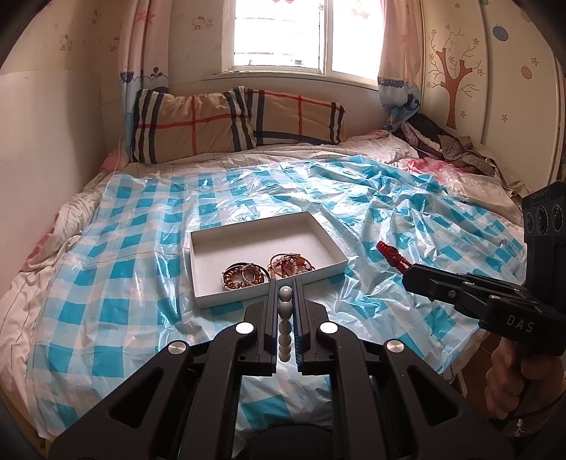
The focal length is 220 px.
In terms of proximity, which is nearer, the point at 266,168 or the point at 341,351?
the point at 341,351

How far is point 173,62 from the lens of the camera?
83.0cm

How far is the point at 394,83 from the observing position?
3.502 ft

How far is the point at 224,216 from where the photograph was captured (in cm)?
57.8

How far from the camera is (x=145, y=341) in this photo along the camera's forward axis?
258mm

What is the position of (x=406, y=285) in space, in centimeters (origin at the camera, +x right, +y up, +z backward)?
(8.9, -3.9, -13.4)

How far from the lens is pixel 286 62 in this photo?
3.839 ft

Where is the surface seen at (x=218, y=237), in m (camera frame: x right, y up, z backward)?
(-0.144, -0.016, -0.482)

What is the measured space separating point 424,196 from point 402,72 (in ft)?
3.550

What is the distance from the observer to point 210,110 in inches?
36.01

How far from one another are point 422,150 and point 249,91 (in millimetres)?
1134

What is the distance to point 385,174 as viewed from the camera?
0.804 m

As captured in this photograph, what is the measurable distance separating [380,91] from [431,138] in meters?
0.472

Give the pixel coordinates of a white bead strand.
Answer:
(284, 329)

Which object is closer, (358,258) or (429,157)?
(358,258)

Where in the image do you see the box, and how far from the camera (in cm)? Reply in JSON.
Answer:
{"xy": [328, 243], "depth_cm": 47.4}

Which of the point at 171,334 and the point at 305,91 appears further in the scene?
the point at 305,91

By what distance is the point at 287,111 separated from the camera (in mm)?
1051

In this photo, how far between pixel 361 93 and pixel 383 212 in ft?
3.661
